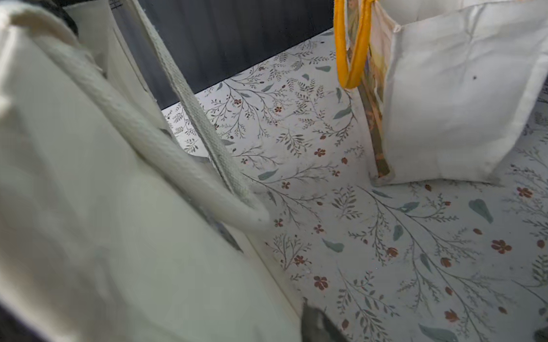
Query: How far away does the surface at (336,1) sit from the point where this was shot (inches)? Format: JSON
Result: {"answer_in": 20.5}
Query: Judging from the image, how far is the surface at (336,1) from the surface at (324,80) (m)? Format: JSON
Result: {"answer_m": 0.163}
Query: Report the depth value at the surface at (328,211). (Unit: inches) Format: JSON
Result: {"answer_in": 19.4}
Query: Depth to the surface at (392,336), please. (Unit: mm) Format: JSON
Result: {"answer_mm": 396}
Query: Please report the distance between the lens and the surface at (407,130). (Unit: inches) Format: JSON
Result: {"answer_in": 16.8}
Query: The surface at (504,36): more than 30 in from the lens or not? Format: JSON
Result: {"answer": false}
